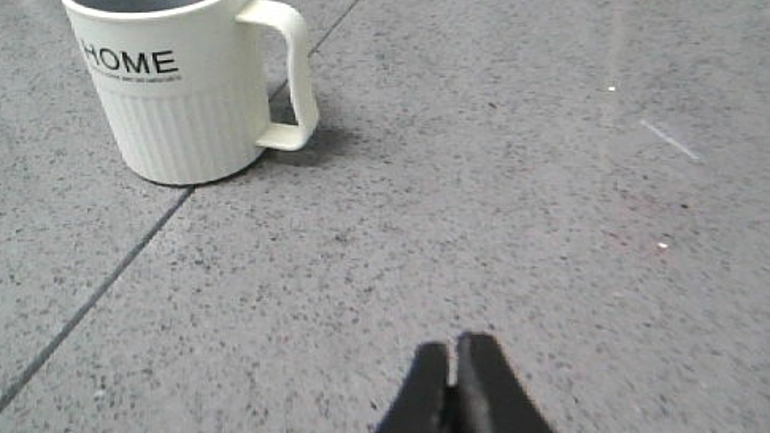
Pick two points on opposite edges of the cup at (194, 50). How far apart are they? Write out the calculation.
Physical size ≈ 9.6 cm
Edges: (98, 88), (296, 11)
Apparent size = √((296 − 98)² + (88 − 11)²) = 212 px
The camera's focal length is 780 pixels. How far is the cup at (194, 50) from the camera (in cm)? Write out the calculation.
Distance from the camera = focal length × physical size ÷ apparent size = 780 × 9.6 ÷ 212 = 35.3 cm
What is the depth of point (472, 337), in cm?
11.4
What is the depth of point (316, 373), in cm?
30.6
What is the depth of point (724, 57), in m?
0.49
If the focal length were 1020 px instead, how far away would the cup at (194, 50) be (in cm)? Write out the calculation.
Distance from the camera = focal length × physical size ÷ apparent size = 1020 × 9.6 ÷ 212 = 46.2 cm
